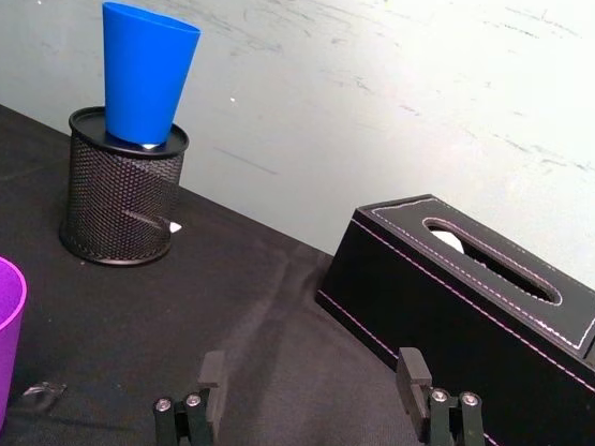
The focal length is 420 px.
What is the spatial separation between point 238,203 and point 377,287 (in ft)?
1.604

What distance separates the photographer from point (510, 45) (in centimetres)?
55.2

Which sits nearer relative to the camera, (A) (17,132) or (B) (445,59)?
(A) (17,132)

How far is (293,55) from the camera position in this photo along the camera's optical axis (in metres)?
0.643

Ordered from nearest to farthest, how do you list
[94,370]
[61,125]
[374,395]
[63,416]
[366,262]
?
[63,416] → [94,370] → [374,395] → [366,262] → [61,125]

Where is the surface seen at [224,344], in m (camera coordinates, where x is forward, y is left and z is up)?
(0.288, 0.050, -0.084)

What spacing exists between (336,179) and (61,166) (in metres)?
0.409

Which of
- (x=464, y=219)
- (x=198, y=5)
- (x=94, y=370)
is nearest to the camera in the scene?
(x=94, y=370)

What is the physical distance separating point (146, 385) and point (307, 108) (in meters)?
0.517

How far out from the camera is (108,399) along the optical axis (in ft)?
0.739

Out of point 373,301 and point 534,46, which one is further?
point 534,46

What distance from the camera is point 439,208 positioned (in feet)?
1.279

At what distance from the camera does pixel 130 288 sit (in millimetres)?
304

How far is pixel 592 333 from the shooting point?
0.897 feet

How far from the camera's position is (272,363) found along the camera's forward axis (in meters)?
0.288

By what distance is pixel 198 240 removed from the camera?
387 mm

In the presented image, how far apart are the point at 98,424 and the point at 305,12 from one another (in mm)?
587

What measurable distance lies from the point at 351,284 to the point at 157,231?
0.523 feet

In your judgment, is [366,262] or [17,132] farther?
[17,132]

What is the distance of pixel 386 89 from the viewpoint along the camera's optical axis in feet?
2.031

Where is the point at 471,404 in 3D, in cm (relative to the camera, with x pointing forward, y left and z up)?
(13.7, -5.6, -5.9)

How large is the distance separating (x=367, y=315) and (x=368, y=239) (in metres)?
0.061

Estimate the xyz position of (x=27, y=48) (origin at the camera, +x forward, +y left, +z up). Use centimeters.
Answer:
(79.5, 52.3, 33.8)
